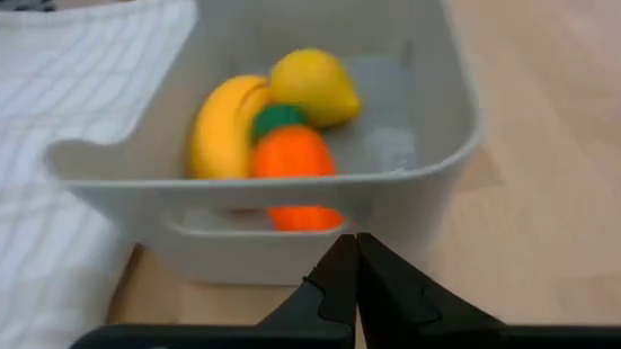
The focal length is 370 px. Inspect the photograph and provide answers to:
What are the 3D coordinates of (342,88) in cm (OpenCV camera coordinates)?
(1.8, -4.9, 20.8)

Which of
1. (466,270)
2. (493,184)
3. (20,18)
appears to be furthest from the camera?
(20,18)

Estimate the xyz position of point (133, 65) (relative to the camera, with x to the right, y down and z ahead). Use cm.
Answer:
(-13.3, -8.2, 27.7)

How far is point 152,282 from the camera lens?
16.6cm

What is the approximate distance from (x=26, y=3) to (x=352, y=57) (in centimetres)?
41.9

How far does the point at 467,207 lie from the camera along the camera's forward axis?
0.547ft

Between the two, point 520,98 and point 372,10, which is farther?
point 372,10

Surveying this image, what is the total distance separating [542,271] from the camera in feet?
0.47

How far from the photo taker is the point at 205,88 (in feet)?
0.72

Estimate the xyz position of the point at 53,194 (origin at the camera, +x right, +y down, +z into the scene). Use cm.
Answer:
(-13.1, 1.0, 18.6)

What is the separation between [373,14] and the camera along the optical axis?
247mm

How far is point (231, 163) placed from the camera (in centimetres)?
17.7

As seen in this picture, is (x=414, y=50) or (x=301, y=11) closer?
(x=414, y=50)

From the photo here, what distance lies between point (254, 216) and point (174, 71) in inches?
3.47

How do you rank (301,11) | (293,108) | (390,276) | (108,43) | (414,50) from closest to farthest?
(390,276)
(293,108)
(414,50)
(301,11)
(108,43)

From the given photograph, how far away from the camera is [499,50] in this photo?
0.25m

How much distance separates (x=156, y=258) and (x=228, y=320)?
52 millimetres

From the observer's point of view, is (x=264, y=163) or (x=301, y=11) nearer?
(x=264, y=163)

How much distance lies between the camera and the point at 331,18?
25.5 cm

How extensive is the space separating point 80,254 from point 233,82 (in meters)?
0.12

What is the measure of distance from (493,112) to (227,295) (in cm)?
17.4

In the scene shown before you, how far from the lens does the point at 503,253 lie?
0.15 meters

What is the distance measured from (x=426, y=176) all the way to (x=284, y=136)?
0.296ft
